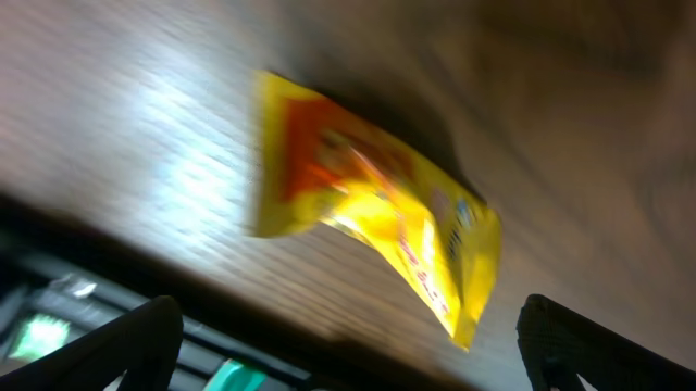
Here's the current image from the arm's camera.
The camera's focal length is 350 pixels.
pixel x=468, y=42 depth: 13.9 cm
pixel x=23, y=276 / pixel x=642, y=181 distance: 29.1 cm
lens-to-pixel x=260, y=218 distance: 11.4 cm
3D dist pixel x=260, y=218 to pixel x=367, y=90: 6.9 cm
pixel x=642, y=181 depth from viewpoint: 17.1 cm
straight-line distance pixel x=189, y=324 to pixel x=259, y=268: 4.2 cm
closer to camera (pixel x=189, y=324 vs pixel x=367, y=90): pixel x=367, y=90
camera range to pixel x=23, y=276: 15.5 cm
